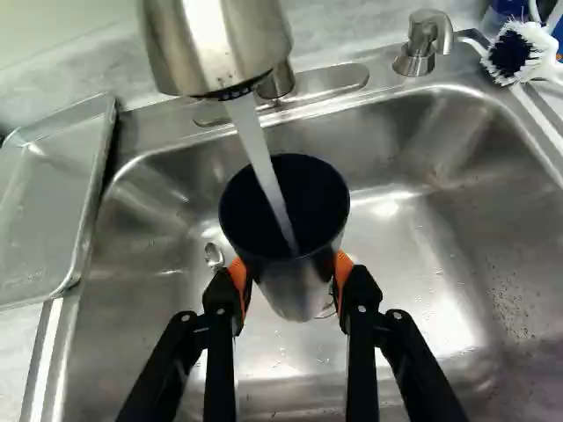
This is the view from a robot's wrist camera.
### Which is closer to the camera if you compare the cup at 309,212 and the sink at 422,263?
the cup

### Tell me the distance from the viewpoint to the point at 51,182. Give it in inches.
12.7in

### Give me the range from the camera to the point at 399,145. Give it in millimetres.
352mm

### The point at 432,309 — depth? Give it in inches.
13.8in

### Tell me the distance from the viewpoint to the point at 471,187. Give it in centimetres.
31.8cm

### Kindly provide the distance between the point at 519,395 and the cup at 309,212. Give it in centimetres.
36.0cm

